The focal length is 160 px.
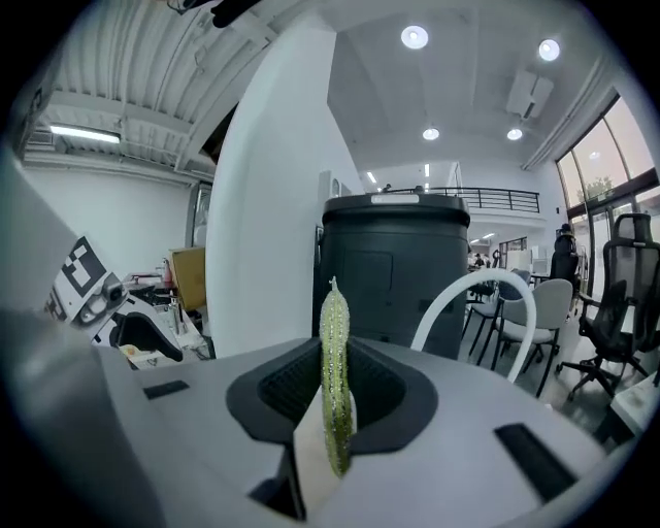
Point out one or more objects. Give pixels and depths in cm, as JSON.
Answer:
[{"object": "bitter melon", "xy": [334, 361], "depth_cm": 9.1}]

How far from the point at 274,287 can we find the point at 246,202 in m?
0.200

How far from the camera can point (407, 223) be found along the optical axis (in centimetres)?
42.4

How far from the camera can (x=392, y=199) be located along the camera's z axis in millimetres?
386

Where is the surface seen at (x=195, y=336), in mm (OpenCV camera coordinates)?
(-528, 286, 447)

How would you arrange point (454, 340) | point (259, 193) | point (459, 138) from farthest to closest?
point (459, 138)
point (454, 340)
point (259, 193)

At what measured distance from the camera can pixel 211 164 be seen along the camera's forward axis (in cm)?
204.5

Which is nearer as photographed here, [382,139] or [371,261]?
[371,261]

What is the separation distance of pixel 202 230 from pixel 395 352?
2.196 m

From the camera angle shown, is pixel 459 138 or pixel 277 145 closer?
pixel 277 145

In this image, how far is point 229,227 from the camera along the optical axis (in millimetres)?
272

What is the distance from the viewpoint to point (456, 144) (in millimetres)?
3324

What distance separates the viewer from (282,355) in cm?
7.4

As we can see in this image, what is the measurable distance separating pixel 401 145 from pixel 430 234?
17.909ft

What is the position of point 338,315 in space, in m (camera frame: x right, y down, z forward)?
(0.004, 0.037, 0.104)

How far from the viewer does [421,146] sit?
3.875 m

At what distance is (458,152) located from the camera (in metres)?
3.518

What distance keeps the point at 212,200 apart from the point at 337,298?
16.14 inches
